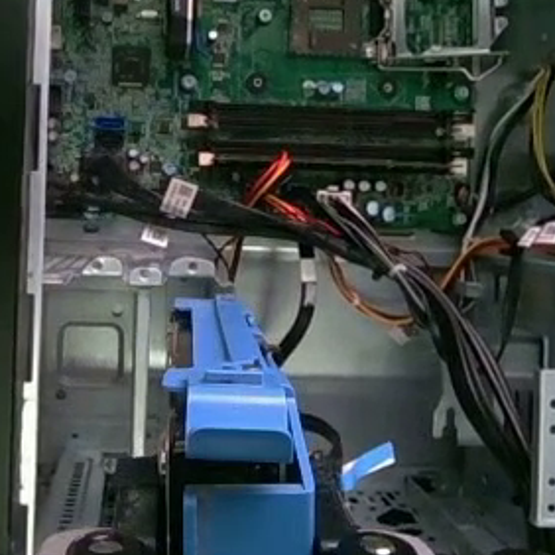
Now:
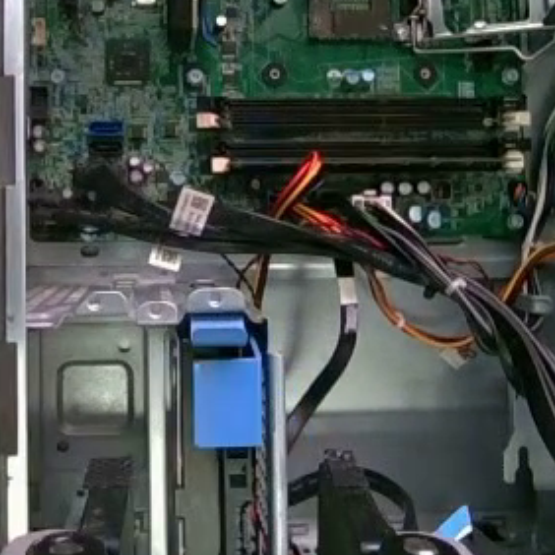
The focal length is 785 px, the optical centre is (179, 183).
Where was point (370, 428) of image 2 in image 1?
[327, 391]
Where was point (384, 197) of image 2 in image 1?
[345, 193]
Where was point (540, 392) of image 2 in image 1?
[459, 361]
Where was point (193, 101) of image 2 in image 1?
[186, 103]
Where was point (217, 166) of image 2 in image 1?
[203, 160]
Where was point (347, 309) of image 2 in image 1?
[306, 286]
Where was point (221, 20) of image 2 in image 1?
[213, 34]
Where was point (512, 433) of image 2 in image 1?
[441, 397]
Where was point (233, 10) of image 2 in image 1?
[224, 26]
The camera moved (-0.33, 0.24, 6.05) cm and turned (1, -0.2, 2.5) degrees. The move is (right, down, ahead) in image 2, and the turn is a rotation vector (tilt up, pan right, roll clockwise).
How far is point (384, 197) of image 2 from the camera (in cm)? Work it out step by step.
Match in image 1: (345, 193)
Lens distortion: small
Corrected for the turn = (345, 193) rotated by (-1, 0.2, -2.5) degrees = (348, 199)
Shift in x = 348 - 384 = -36 px
Pixels from centre = 348 - 179 = 169 px
Depth = (focal length · move right - pixels from centre · move ahead) / shift = (785 · (-0.33) - 169 · 6.05) / (-36) = (-259.05 - 1022.45) / (-36) = -1281.5 / (-36) = 35.6 cm
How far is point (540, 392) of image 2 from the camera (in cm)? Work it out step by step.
Match in image 1: (459, 361)
Lens distortion: small
Corrected for the turn = (459, 361) rotated by (-1, 0.2, -2.5) degrees = (471, 363)
Shift in x = 471 - 540 = -69 px
Pixels from centre = 471 - 179 = 292 px
Depth = (focal length · move right - pixels from centre · move ahead) / shift = (785 · (-0.33) - 292 · 6.05) / (-69) = (-259.05 - 1766.6) / (-69) = -2025.65 / (-69) = 29.4 cm
